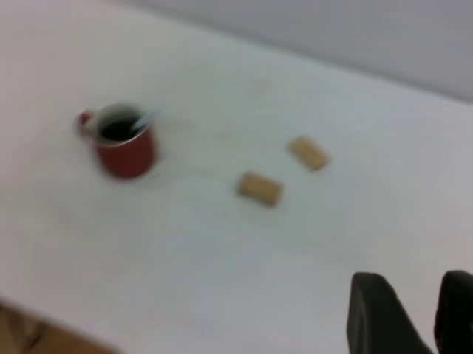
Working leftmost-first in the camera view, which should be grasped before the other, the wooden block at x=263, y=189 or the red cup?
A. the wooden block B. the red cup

B

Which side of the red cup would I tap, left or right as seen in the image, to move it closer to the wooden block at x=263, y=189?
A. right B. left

B

